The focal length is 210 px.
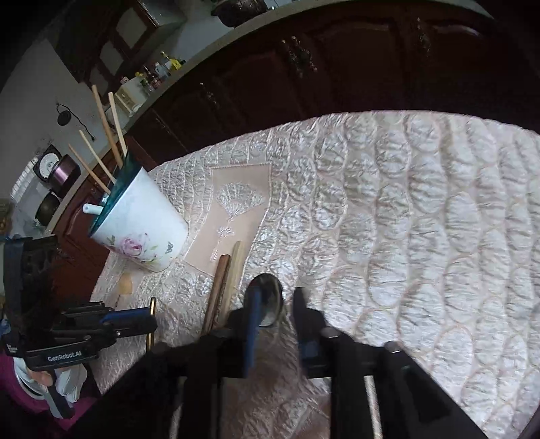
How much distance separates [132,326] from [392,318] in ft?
0.652

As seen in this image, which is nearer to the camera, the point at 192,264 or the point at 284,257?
the point at 284,257

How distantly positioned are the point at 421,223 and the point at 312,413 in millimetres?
144

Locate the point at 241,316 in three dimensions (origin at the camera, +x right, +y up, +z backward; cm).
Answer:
(-1.5, -3.6, -9.2)

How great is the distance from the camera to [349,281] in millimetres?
133

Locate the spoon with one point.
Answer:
(270, 294)

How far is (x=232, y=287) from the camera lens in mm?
176

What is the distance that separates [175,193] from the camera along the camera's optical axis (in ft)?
1.027

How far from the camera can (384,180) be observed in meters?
0.137

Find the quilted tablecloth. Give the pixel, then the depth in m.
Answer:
(404, 220), 0.126 m

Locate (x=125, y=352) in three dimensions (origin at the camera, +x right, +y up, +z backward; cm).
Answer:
(-19.6, -15.1, -19.2)

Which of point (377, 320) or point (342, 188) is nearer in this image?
point (377, 320)

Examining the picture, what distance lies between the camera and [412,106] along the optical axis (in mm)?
462

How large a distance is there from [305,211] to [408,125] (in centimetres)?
11.9

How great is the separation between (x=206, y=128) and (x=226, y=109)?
0.581ft

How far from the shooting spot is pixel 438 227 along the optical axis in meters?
0.109

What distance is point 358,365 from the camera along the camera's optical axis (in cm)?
5.6

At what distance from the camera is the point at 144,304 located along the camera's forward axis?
22.7cm

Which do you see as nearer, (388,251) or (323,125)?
(388,251)

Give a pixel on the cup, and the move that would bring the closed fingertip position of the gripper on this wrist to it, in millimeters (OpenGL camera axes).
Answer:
[141,229], offset (-150, 47, -72)
